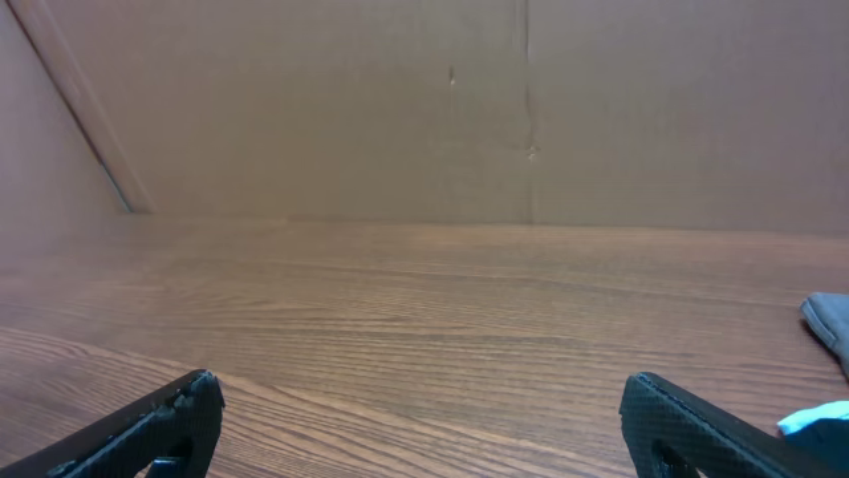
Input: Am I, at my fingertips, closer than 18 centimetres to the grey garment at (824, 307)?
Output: no
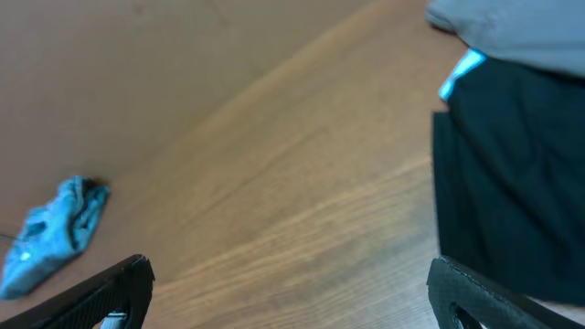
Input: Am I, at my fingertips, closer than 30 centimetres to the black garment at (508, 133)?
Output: yes
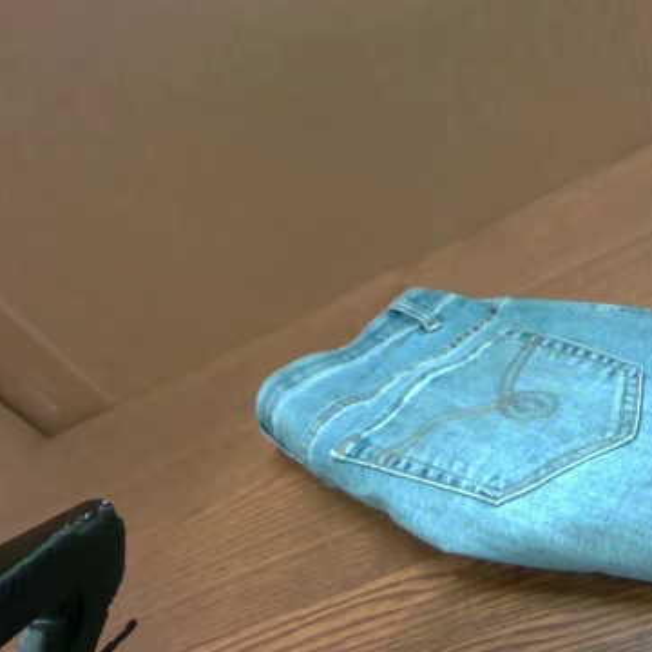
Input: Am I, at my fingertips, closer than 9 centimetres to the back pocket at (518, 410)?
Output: no
